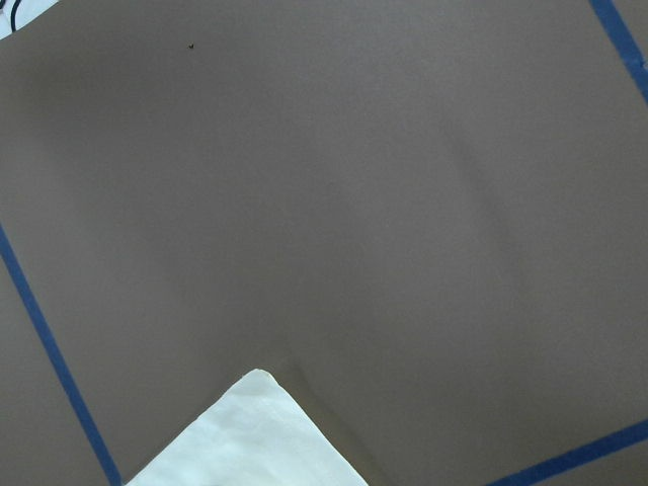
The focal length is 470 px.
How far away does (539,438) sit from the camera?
0.866 feet

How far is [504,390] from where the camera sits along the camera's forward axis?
26.7 centimetres

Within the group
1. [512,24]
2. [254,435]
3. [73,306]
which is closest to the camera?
[512,24]

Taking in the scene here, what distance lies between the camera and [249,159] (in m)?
0.295

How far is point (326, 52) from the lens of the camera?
11.17 inches

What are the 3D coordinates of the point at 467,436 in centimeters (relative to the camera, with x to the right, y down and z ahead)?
(8.2, 11.4, 27.2)

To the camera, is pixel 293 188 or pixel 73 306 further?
pixel 73 306

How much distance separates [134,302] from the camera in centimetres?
31.2

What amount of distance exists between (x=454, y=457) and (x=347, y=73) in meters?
0.235

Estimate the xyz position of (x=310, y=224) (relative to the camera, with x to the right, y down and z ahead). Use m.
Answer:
(-0.009, -0.011, 0.288)

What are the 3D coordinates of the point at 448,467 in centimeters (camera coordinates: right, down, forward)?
(7.2, 13.2, 27.4)

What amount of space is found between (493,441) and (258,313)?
0.158 meters

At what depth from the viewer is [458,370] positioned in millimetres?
272

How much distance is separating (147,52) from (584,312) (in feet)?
1.018

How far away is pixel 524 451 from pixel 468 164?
166mm

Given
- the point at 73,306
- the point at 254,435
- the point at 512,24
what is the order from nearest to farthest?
1. the point at 512,24
2. the point at 254,435
3. the point at 73,306

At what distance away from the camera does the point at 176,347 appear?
1.005ft

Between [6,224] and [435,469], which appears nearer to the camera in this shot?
[435,469]

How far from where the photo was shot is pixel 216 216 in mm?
300

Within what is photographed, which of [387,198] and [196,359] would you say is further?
[196,359]

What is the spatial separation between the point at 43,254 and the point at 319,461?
232 mm

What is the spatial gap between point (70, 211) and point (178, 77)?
0.118 meters

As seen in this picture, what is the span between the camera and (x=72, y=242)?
319 mm
